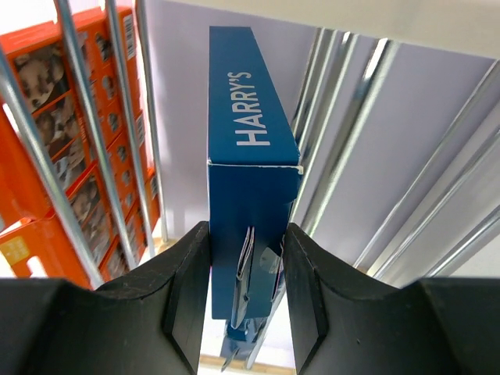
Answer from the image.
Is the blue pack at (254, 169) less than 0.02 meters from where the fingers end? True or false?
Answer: False
